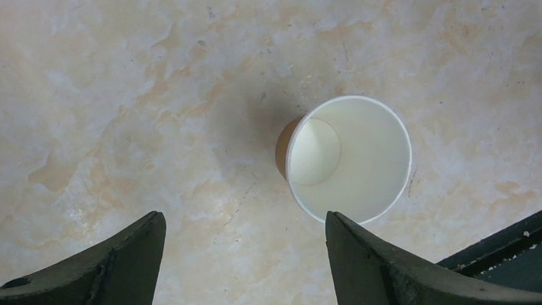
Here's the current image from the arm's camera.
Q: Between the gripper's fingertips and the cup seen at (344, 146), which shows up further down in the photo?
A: The gripper's fingertips are further down in the photo.
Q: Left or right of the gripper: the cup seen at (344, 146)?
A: For the cup seen at (344, 146), it's right.
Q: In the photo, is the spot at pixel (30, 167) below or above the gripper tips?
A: The spot at pixel (30, 167) appears above the gripper tips in the photo.
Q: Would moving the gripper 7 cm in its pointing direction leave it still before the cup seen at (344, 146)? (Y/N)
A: Y
